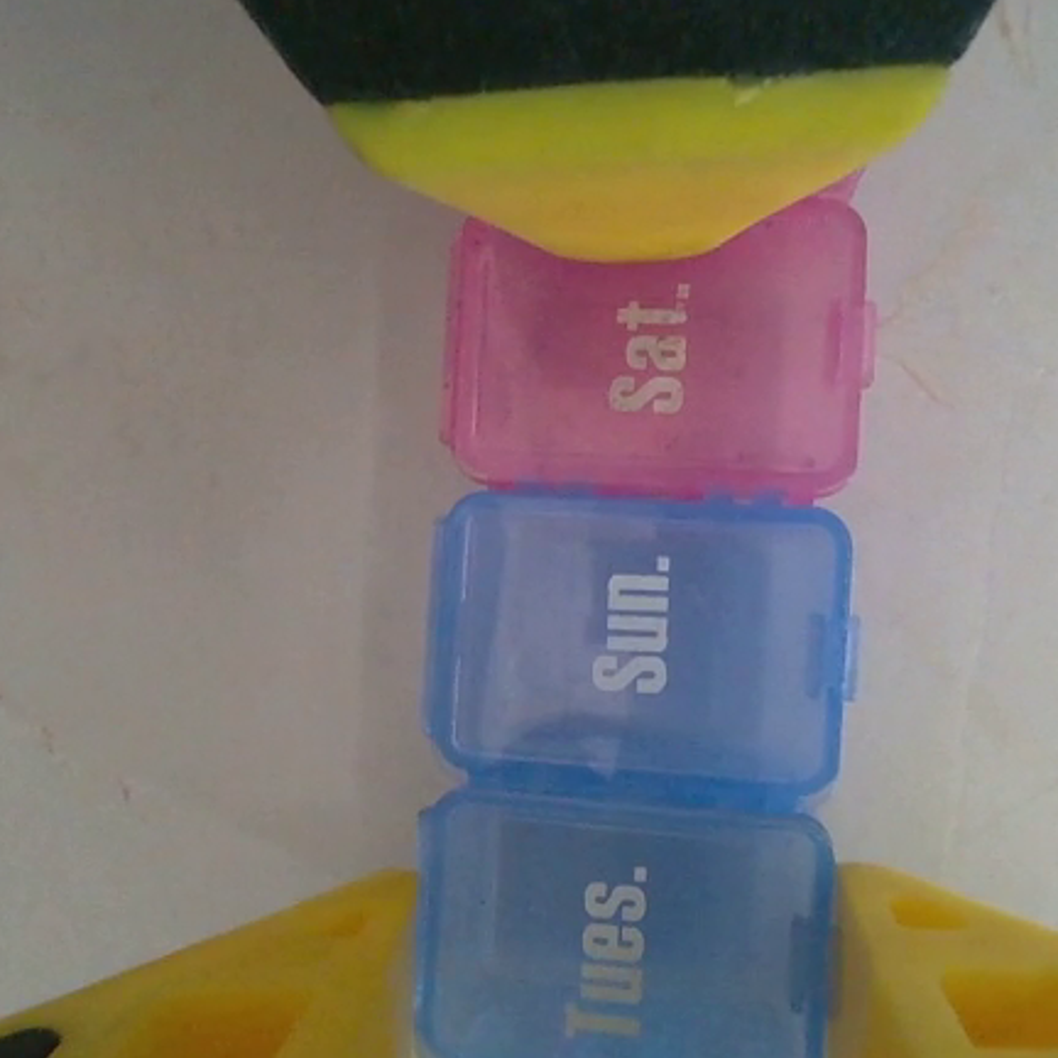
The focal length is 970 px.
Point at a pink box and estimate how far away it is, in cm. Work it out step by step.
Pixel: (706, 373)
Endpoints: (449, 336), (870, 352)
Size in the image = sqrt((870 - 449)^2 + (352 - 336)^2) = 421 px
Actual size: about 4.0 cm
Distance = focal length * actual size / size in the image = 970 * 4.0 / 421 = 9.2 cm
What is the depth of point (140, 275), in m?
0.12
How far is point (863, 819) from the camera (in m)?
0.11
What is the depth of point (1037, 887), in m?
0.11
